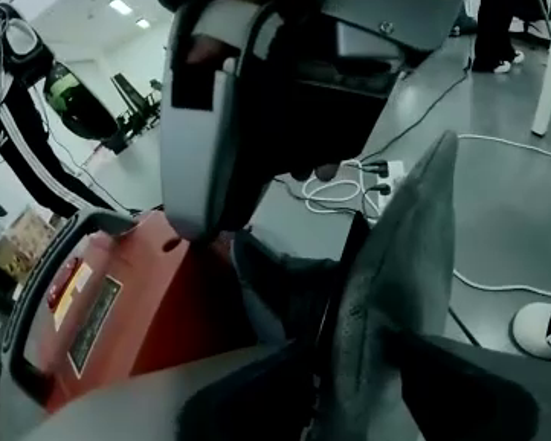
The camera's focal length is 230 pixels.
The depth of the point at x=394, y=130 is 95.7 centimeters.
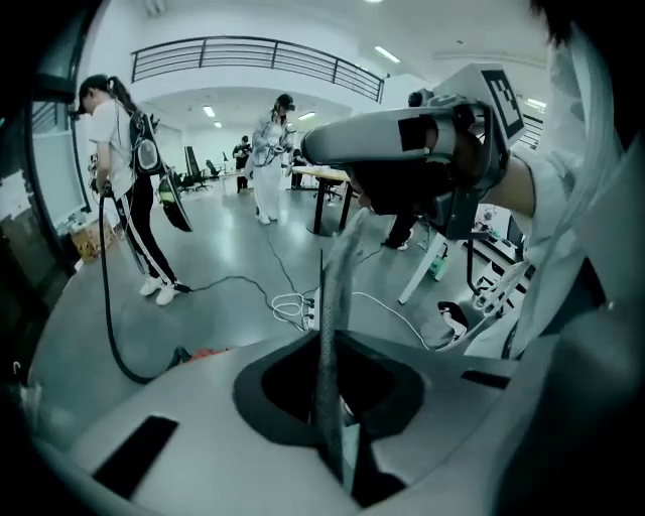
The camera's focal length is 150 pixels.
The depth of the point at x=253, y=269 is 135.5 centimeters.
